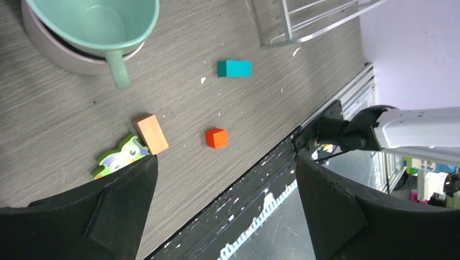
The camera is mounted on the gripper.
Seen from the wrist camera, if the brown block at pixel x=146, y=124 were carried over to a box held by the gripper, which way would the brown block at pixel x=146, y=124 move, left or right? Right
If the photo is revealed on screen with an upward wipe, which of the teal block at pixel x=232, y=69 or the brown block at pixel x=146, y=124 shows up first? The brown block
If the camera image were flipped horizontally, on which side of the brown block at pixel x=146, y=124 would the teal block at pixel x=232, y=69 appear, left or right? Left
